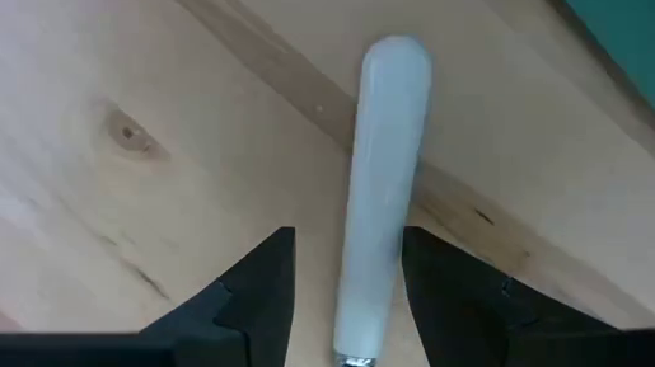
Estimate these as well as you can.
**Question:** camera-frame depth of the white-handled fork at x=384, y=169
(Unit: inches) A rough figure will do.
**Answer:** About 4 in.

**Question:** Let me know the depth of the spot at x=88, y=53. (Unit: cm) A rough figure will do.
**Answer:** I'd say 12 cm.

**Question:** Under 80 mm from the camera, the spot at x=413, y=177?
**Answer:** no

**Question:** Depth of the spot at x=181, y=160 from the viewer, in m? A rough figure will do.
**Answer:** Maybe 0.12 m.

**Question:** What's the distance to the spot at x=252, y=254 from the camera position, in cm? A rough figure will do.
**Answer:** About 9 cm.

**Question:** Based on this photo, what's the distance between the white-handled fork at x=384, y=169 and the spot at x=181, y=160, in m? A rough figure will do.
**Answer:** They're about 0.06 m apart.

